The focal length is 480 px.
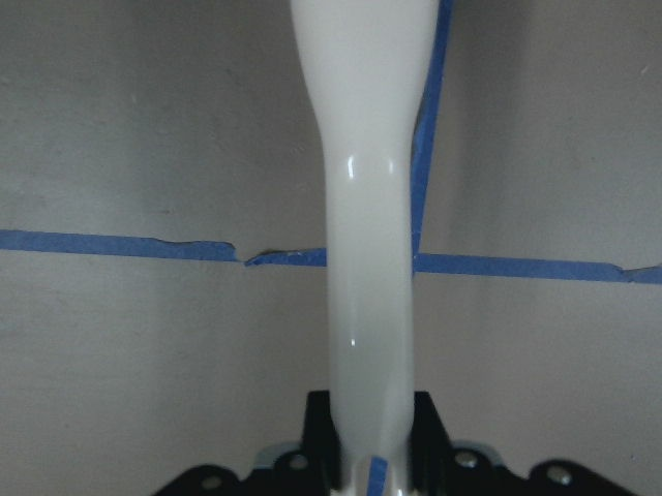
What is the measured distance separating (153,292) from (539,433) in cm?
22.7

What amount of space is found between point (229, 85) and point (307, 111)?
3.5cm

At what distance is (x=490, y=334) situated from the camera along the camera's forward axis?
250mm

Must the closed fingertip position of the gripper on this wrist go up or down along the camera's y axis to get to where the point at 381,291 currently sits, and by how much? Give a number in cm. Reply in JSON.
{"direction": "up", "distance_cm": 4.8}

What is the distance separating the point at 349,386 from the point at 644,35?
195mm

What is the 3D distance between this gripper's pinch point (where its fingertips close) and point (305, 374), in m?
0.101

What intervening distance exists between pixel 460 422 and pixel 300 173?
16.6 centimetres

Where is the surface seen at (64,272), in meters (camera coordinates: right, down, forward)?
(-0.133, 0.013, 0.233)

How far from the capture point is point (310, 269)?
0.774 feet

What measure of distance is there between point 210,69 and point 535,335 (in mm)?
205

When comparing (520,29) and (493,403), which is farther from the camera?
(493,403)

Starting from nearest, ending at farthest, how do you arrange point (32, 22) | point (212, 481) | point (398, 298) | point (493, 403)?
point (212, 481), point (398, 298), point (32, 22), point (493, 403)

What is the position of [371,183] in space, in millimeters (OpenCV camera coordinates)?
(9, -16, 124)

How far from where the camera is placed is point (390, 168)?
4.89 inches

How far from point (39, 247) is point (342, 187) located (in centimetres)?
17.8

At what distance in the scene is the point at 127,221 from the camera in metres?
0.225

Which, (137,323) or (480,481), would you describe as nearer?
(480,481)

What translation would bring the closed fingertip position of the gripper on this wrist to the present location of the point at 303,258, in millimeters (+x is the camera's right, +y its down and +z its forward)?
(-27, -53, 74)

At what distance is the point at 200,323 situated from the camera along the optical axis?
0.245 meters

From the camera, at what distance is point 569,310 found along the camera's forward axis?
0.809 feet

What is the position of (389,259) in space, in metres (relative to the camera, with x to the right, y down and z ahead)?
(0.014, 0.004, 0.125)

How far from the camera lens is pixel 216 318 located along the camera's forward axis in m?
0.244

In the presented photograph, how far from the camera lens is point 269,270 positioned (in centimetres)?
23.5

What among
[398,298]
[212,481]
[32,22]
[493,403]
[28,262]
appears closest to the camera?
[212,481]

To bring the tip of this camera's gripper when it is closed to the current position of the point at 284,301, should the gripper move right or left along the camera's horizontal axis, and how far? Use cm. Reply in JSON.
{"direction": "left", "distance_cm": 3.7}

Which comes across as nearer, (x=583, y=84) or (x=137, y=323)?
(x=583, y=84)

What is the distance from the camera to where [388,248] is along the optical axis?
12.5 cm
